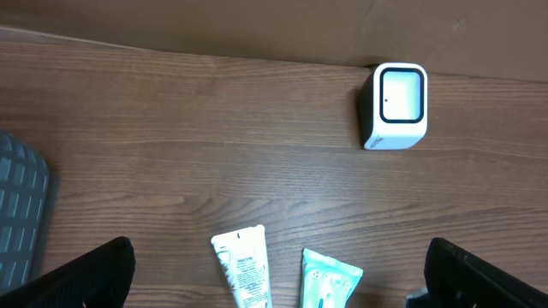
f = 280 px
**Is the teal packet left or right of the gripper, and by how much? Answer in a sentence.**
Measured left/right from the fingertips, the teal packet sits 8.0 cm to the right.

**Is the tube located at x=238, y=245 left or right of the gripper, and by how much? Answer in a sentence.**
Measured left/right from the fingertips, the tube located at x=238, y=245 sits 5.0 cm to the left.

**What distance separates the tube located at x=238, y=245 from the camera? Answer in a sentence.**
The tube located at x=238, y=245 is at a depth of 38.4 cm.

**If the end effector travels 36 cm straight along where it's pointed, does it stop short of the teal packet? (Y/N)**
N

